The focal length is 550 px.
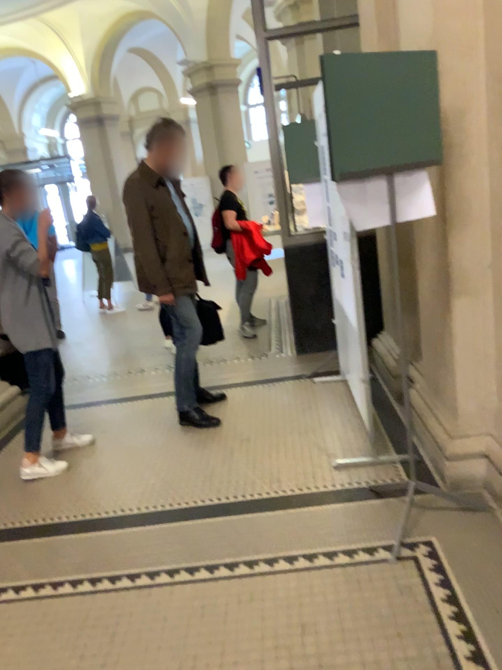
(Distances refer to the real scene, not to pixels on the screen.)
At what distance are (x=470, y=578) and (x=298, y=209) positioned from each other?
2.71 m

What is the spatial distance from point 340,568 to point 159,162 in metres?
2.53

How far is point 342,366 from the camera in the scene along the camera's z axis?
3.33m

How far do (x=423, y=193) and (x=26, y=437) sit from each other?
250 centimetres

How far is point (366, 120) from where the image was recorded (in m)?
1.92

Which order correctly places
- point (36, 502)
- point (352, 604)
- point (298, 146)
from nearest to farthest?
1. point (352, 604)
2. point (36, 502)
3. point (298, 146)

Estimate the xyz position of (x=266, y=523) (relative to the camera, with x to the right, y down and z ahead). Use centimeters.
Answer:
(7, 85, 246)

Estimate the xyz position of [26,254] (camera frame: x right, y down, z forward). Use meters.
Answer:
(-1.22, -0.43, 2.99)

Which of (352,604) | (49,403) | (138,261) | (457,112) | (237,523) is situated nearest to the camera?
(352,604)

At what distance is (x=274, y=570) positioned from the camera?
214cm

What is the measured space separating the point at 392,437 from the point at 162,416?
5.38 feet

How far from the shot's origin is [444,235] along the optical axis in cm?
234

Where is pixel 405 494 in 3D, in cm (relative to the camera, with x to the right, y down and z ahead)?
(68, 71, 244)

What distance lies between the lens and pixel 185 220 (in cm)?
362

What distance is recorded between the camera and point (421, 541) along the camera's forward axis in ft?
7.13

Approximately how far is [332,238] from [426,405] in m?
1.03

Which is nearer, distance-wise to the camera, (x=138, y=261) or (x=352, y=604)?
(x=352, y=604)

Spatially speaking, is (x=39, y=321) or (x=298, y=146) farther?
(x=298, y=146)

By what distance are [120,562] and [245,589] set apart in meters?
0.59

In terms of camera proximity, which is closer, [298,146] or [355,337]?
[355,337]

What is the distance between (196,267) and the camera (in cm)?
378

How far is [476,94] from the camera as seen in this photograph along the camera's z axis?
213 centimetres

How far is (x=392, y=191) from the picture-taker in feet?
6.78
